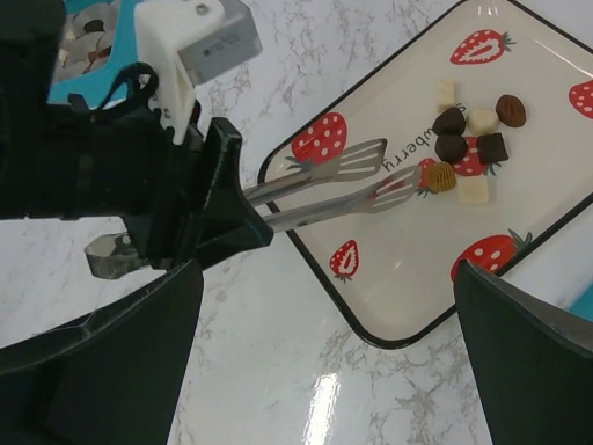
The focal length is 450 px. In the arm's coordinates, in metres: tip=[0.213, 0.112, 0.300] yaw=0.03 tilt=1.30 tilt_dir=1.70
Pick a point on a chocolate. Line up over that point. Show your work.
Chocolate: pixel (451, 146)
Spot straight below the gripper: (436, 360)
Gap right in the image ≈ 0.037 m
Gap up in the image ≈ 0.203 m
Image right, in the arm's axes = (cos(yaw), sin(yaw)) = (cos(0.03), sin(0.03)) = (1.000, 0.030)
Image up, in the arm's axes = (-sin(yaw), cos(yaw)) = (-0.030, 1.000)
Move = gap right × image right + gap up × image up = 0.037 × (1.000, 0.030) + 0.203 × (-0.030, 1.000) = (0.031, 0.204) m
Goal = tip + move = (0.213, 0.112) + (0.031, 0.204) = (0.244, 0.316) m
Distance to move = √(0.031² + 0.204²) = 0.206 m
Lined up before moving (within 0.02 m)? 0.206 ≥ 0.02, so no
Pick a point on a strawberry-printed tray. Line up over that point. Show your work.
Strawberry-printed tray: pixel (386, 267)
Spot straight below the gripper: (436, 360)
Gap right in the image ≈ -0.039 m
Gap up in the image ≈ 0.089 m
Image right, in the arm's axes = (cos(yaw), sin(yaw)) = (cos(0.03), sin(0.03)) = (1.000, 0.030)
Image up, in the arm's axes = (-sin(yaw), cos(yaw)) = (-0.030, 1.000)
Move = gap right × image right + gap up × image up = -0.039 × (1.000, 0.030) + 0.089 × (-0.030, 1.000) = (-0.042, 0.088) m
Goal = tip + move = (0.213, 0.112) + (-0.042, 0.088) = (0.171, 0.200) m
Distance to move = √((-0.042)² + 0.088²) = 0.098 m
Lined up before moving (within 0.02 m)? 0.098 ≥ 0.02, so no
